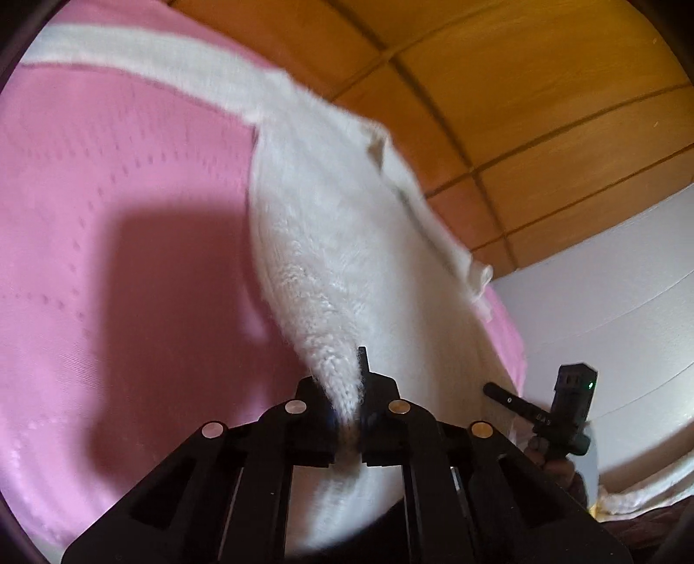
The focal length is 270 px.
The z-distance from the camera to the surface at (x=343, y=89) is 15.3 inches.
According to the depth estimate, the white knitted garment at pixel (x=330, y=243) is 8.0 inches from the camera.
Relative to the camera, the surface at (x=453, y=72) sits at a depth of 13.5 inches.
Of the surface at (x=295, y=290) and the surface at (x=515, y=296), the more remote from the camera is the surface at (x=515, y=296).
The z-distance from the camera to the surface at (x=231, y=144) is 6.7 inches.
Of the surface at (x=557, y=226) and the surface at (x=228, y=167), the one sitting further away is the surface at (x=557, y=226).
